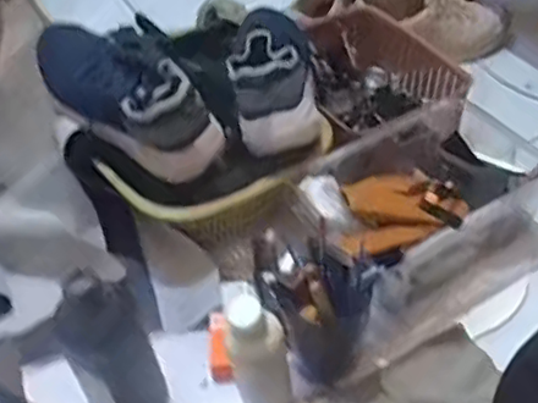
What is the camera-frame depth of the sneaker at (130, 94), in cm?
78.2
